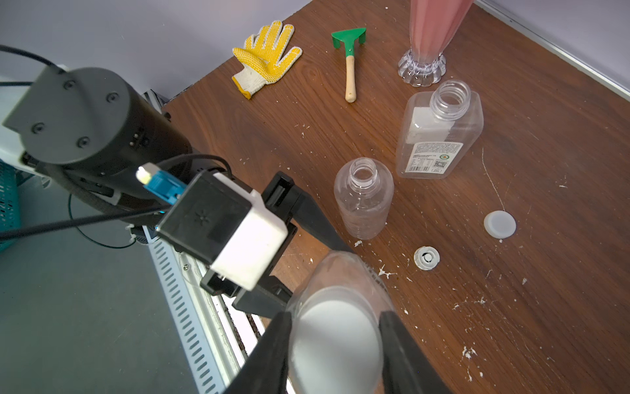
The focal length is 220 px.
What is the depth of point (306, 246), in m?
0.380
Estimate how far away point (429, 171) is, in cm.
36.0
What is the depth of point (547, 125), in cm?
39.4
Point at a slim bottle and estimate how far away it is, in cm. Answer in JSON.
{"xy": [364, 182], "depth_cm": 23.2}
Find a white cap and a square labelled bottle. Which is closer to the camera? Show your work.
White cap: at (499, 223), depth ≈ 34.7 cm
Square labelled bottle: at (443, 120), depth ≈ 26.7 cm
Compare the depths: 26.7 < 34.7
Closer: square labelled bottle
